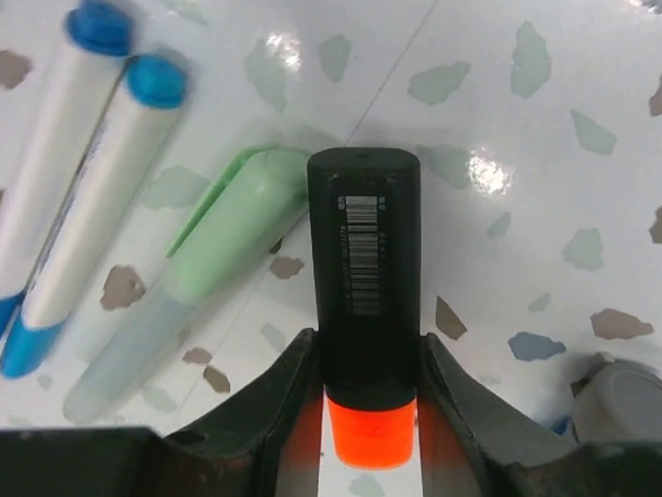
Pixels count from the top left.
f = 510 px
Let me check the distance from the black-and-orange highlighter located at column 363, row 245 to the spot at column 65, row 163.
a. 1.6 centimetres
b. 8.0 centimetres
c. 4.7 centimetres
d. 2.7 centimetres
b
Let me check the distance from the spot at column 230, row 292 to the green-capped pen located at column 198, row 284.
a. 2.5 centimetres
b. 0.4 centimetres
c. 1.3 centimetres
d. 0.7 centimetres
a
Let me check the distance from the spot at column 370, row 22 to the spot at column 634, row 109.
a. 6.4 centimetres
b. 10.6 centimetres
a
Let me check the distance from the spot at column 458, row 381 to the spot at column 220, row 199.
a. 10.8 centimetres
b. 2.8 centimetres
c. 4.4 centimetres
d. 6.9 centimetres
d
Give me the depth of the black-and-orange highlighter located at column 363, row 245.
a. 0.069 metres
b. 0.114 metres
b
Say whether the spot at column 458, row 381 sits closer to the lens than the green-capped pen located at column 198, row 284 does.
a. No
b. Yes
b
